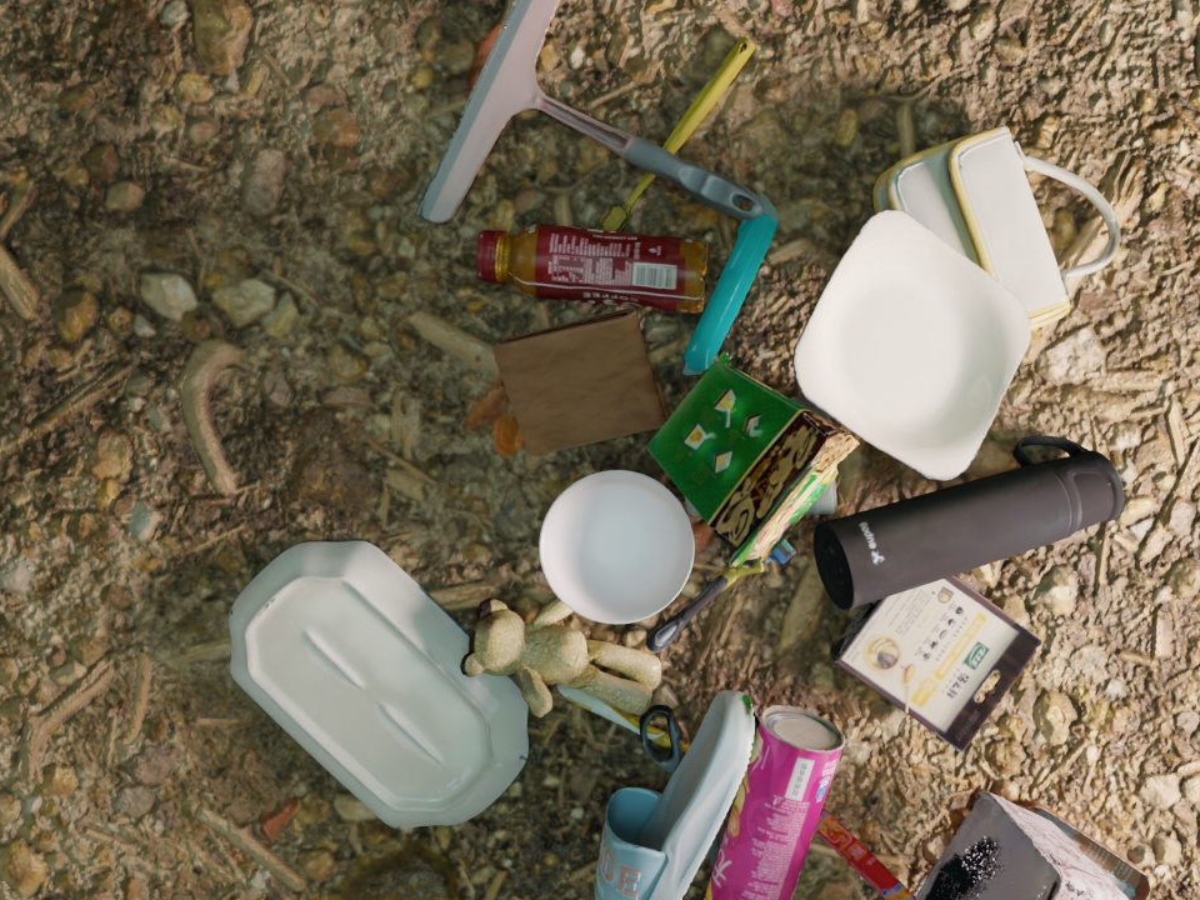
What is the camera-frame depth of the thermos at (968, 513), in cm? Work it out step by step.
Edge pixels: (820, 578), (1113, 464)
Actual size parallel to the image plane ≈ 24.5 cm
Apparent size = √((1113 - 820)² + (578 - 464)²) = 314 px
Focal length ≈ 1150 px
Distance = focal length × actual size / apparent size = 1150 × 24.5 / 314 = 89.7 cm
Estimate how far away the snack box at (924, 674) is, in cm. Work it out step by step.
Edge pixels: (869, 605), (1001, 701)
Actual size parallel to the image plane ≈ 13.2 cm
Apparent size = √((1001 - 869)² + (701 - 605)²) = 163 px
Distance = focal length × actual size / apparent size = 1150 × 13.2 / 163 = 93.1 cm
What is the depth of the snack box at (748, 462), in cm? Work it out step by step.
Edge pixels: (838, 428), (727, 565)
Actual size parallel to the image plane ≈ 12.4 cm
Apparent size = √((838 - 727)² + (565 - 428)²) = 176 px
Distance = focal length × actual size / apparent size = 1150 × 12.4 / 176 = 81.0 cm
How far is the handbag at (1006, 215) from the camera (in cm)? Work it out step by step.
Edge pixels: (884, 171), (1070, 310)
Actual size parallel to the image plane ≈ 18.3 cm
Apparent size = √((1070 - 884)² + (310 - 171)²) = 232 px
Distance = focal length × actual size / apparent size = 1150 × 18.3 / 232 = 90.7 cm
